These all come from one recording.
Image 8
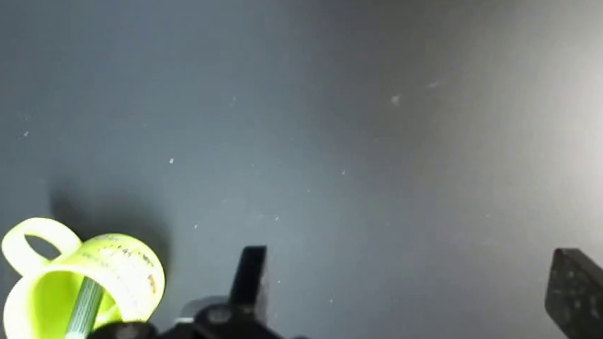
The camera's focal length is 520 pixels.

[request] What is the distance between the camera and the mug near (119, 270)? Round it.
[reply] About 0.38 meters.
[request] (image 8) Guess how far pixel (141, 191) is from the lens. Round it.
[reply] I'd estimate 0.45 meters.
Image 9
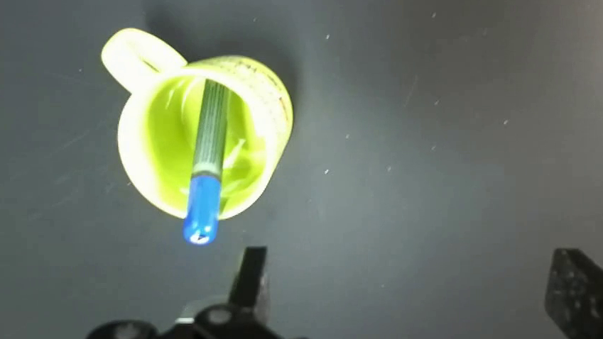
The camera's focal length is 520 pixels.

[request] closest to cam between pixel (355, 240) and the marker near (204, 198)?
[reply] The marker near (204, 198) is closest.
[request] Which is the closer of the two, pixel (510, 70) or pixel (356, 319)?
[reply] That would be pixel (510, 70).
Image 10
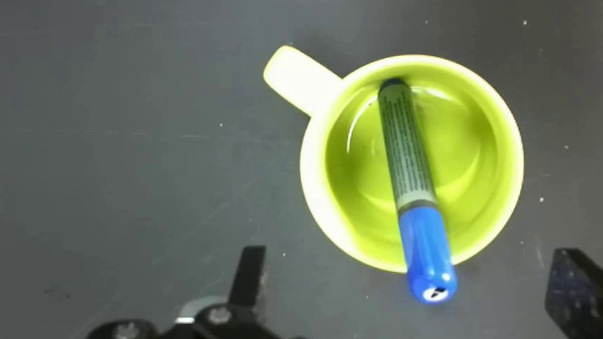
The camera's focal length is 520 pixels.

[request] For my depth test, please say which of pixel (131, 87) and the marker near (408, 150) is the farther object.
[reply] That would be pixel (131, 87).
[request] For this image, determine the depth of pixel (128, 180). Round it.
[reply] Looks like 0.34 meters.
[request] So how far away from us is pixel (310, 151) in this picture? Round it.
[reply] The depth is 0.22 meters.
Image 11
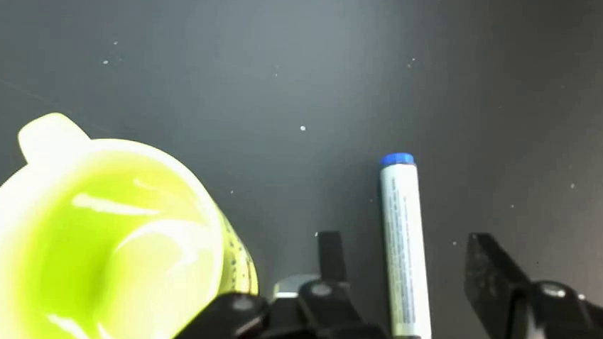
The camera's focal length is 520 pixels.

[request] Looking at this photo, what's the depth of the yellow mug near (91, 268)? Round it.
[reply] It's 0.25 meters away.
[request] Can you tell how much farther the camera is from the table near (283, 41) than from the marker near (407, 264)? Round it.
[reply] 0.05 meters.
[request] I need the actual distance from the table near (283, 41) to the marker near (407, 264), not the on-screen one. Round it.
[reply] Roughly 0.14 meters in a straight line.
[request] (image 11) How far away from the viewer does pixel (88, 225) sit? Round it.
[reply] It's about 0.23 meters away.
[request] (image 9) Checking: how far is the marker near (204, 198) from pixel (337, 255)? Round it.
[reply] Approximately 0.15 meters.
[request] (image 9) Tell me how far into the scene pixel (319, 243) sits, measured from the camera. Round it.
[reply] The depth is 0.40 meters.
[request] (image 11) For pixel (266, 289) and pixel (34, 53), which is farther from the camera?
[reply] Pixel (34, 53) sits farther back.
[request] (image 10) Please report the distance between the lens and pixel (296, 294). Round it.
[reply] 0.33 meters.
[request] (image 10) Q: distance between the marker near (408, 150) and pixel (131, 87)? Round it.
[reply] Looks like 0.18 meters.
